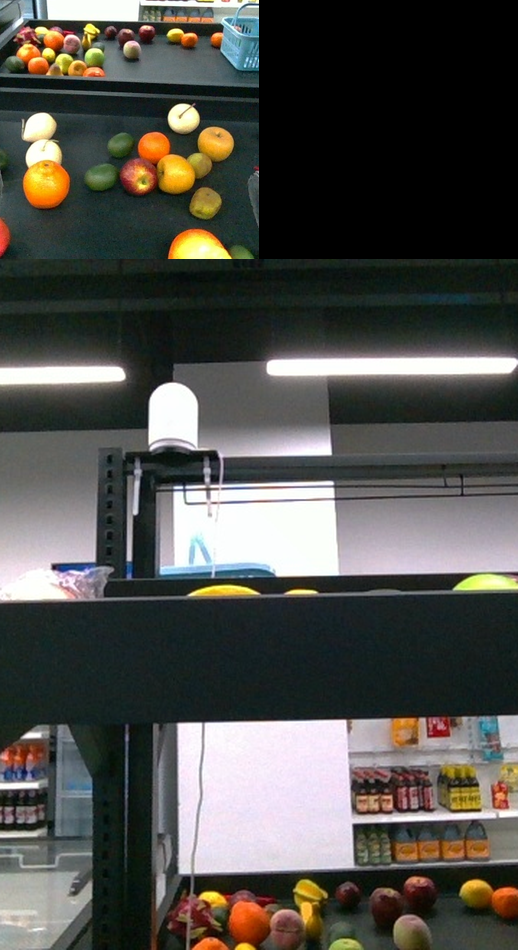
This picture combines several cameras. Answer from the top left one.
- I'm wondering whether the red apple located at (138, 176) is less wide than 0.16 meters.
- yes
